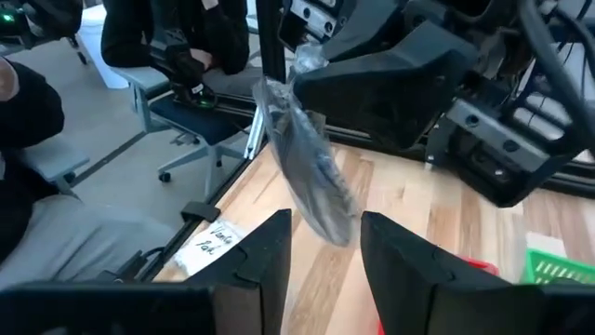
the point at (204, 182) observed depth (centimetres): 175
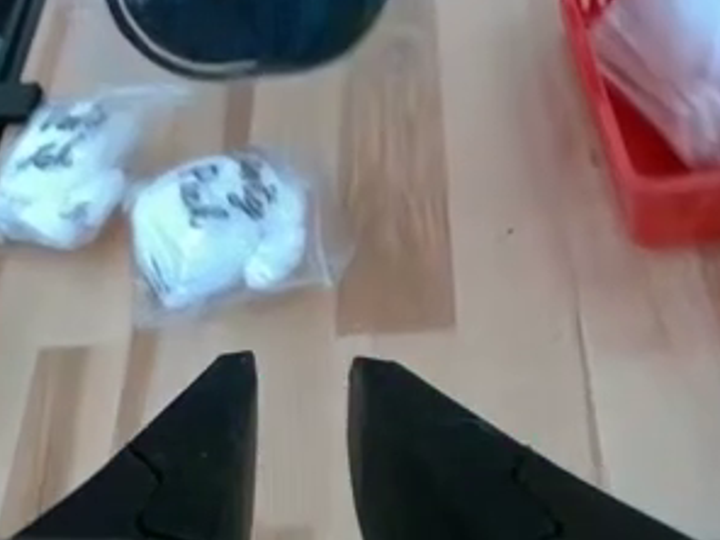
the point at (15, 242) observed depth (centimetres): 36
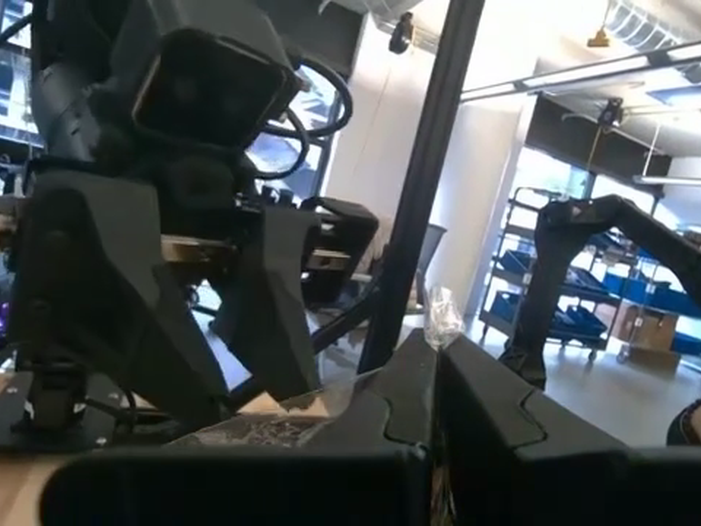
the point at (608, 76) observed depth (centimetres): 357
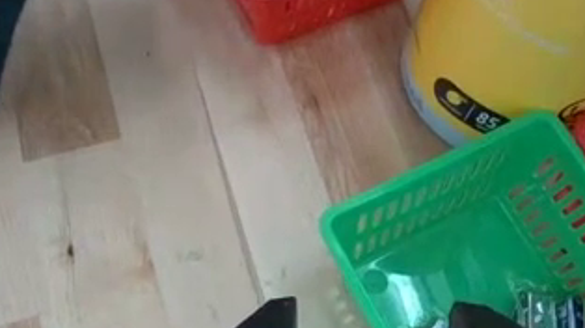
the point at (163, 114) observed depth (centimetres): 31
